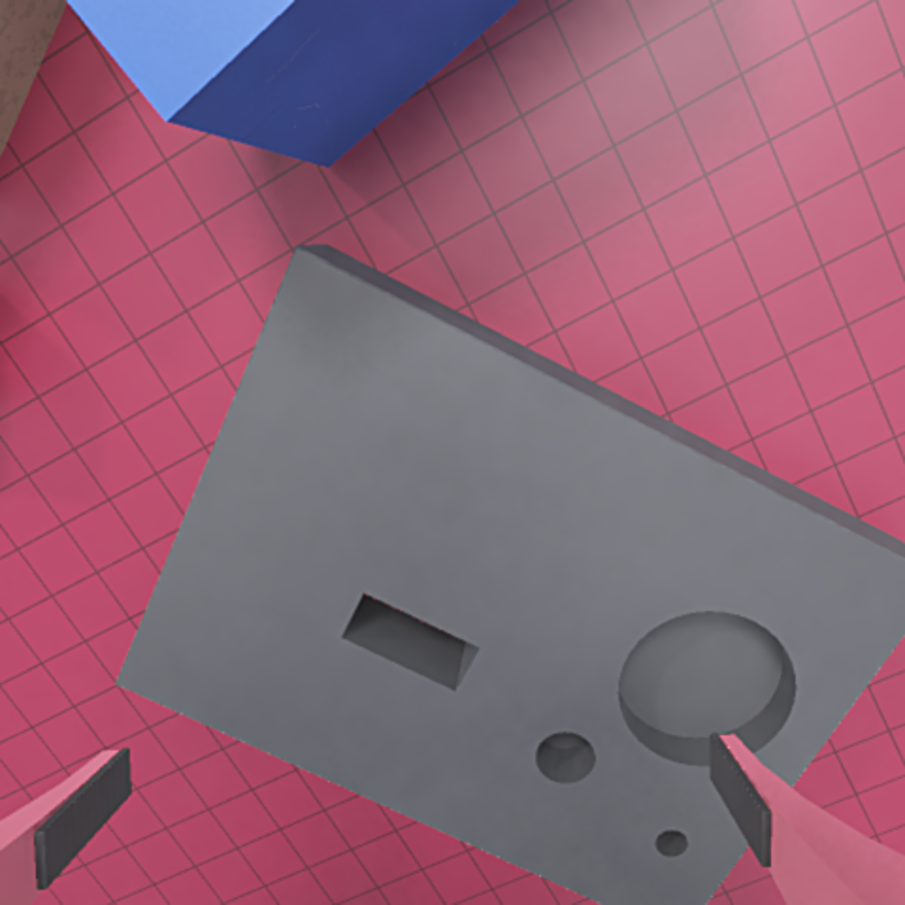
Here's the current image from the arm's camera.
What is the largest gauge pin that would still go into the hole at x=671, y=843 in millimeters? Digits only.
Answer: 8
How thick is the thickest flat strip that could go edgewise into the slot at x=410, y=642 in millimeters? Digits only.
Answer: 14
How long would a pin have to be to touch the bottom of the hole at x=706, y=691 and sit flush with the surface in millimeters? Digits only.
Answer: 12
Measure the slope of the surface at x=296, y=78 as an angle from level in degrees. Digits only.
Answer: 90
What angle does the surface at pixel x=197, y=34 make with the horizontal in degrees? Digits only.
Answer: 0
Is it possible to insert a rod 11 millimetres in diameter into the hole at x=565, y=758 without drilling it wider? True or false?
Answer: true
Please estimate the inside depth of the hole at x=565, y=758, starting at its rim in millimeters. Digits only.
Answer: 14
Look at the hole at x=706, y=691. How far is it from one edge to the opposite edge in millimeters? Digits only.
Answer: 43
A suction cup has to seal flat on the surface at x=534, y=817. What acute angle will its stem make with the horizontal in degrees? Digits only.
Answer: 90
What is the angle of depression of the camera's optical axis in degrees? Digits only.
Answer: 73
